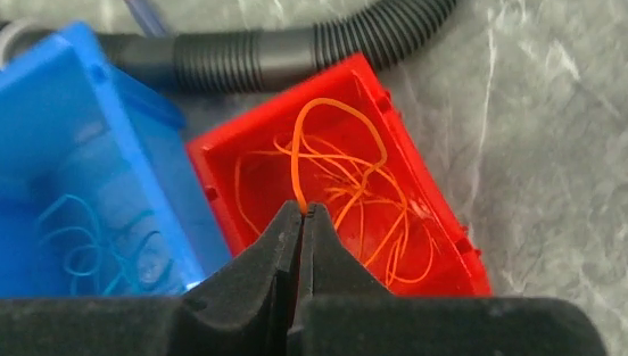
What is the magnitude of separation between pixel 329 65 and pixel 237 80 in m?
0.065

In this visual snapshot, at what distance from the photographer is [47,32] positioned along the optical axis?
0.365 meters

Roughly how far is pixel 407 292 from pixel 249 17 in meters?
0.237

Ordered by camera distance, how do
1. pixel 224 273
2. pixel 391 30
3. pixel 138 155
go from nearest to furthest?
pixel 224 273 → pixel 138 155 → pixel 391 30

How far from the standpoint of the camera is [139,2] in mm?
386

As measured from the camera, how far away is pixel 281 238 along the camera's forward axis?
11.0 cm

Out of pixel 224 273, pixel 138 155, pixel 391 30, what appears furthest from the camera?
pixel 391 30

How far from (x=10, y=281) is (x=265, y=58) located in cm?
22.2

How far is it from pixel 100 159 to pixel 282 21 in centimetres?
17.7

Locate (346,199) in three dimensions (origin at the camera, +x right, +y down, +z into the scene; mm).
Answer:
(23, 15, 348)

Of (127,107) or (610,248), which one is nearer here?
(127,107)

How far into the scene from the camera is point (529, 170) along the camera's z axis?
1.101 ft

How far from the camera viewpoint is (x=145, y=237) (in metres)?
0.370

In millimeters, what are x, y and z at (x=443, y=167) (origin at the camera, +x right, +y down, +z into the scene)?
(91, -7, 345)

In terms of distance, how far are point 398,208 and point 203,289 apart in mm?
268

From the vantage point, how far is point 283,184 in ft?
1.159

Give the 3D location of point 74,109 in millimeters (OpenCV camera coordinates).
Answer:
(-162, -46, 334)

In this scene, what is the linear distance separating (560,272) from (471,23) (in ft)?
0.604

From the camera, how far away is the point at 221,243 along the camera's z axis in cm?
28.9

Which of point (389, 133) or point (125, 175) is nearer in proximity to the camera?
point (389, 133)

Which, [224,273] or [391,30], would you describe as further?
[391,30]

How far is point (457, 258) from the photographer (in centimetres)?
26.4

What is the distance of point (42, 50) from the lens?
0.911ft
